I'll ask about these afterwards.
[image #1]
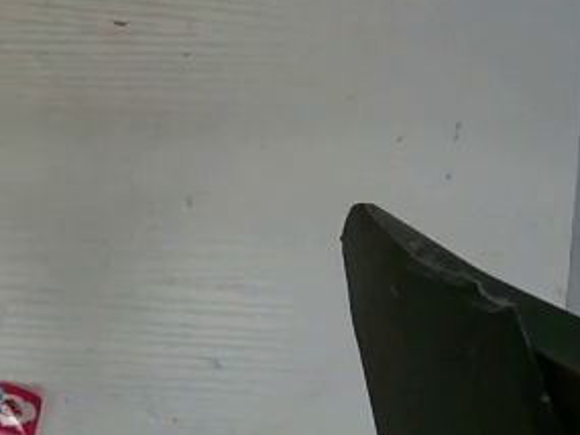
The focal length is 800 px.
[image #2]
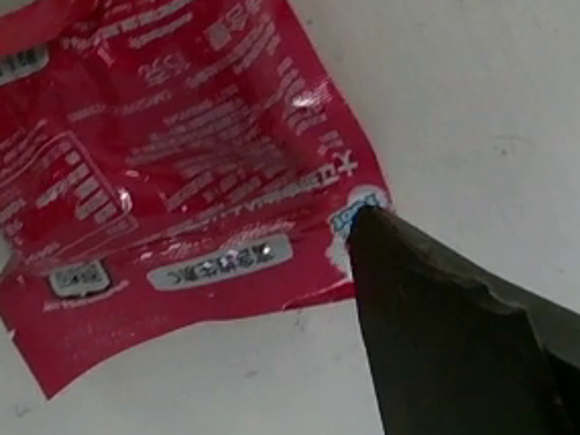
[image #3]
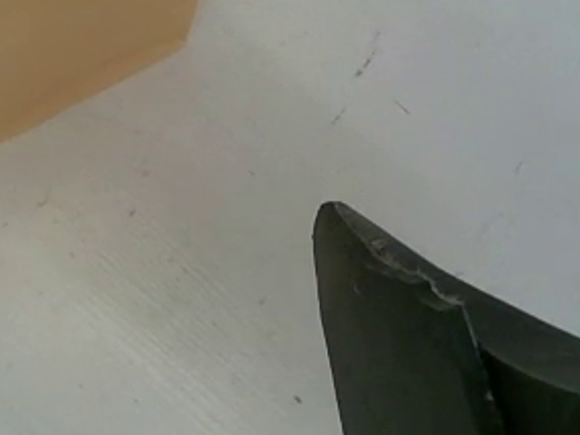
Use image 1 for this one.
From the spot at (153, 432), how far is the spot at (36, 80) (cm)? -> 14.7
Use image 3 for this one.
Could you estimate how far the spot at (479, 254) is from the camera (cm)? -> 46.5
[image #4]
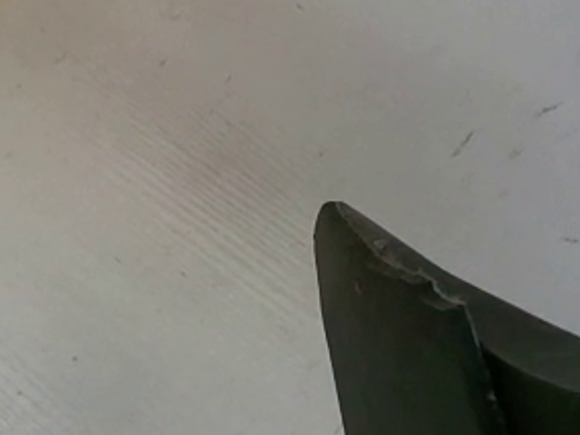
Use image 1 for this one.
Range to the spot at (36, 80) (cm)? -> 29.0
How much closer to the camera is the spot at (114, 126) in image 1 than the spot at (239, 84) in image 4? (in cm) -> 5.9
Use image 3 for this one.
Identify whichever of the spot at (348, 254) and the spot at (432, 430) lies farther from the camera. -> spot at (348, 254)
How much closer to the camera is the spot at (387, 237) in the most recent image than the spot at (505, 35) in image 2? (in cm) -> 2.2
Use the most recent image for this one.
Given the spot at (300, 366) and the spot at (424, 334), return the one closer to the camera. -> spot at (424, 334)
